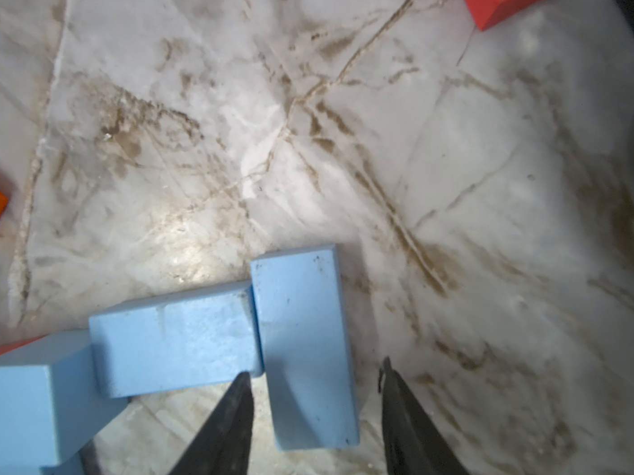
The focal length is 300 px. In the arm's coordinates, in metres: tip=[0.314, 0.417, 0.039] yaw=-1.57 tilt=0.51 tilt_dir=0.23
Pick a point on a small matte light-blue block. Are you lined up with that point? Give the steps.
Small matte light-blue block: pixel (299, 312)
Where the gripper would land: (321, 384)
Error right in the picture ≈ -0.008 m
Error up in the picture ≈ 0.021 m
Picture right, in the arm's axes = (cos(yaw), sin(yaw)) = (cos(-1.57), sin(-1.57)) = (0.001, -1.000)
Picture up, in the arm's axes = (-sin(yaw), cos(yaw)) = (1.000, 0.001)
Move = error right × picture right + error up × picture up = -0.008 × (0.001, -1.000) + 0.021 × (1.000, 0.001) = (0.021, 0.008) m
New position = tip + move = (0.314, 0.417) + (0.021, 0.008) = (0.335, 0.425) m
Distance to move = √(0.021² + 0.008²) = 0.022 m
Lined up (within 0.02 m)? 0.022 ≥ 0.02, so no
